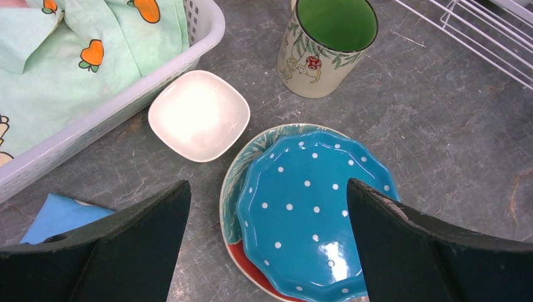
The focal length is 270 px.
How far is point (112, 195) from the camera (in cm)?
31.5
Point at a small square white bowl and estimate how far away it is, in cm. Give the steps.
Position in the image: (198, 112)
Opposite edges: (171, 148), (227, 82)
Span in the image = sqrt((227 - 171)^2 + (148 - 82)^2) = 87 px
Real span: about 10.2 cm
Depth = focal length * real span / span in the image = 270 * 10.2 / 87 = 31.7 cm
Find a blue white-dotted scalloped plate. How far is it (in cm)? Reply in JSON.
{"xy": [300, 248], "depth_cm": 30.9}
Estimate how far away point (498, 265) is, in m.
0.050
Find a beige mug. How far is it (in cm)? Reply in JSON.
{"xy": [330, 34], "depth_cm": 38.0}
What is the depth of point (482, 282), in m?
0.054
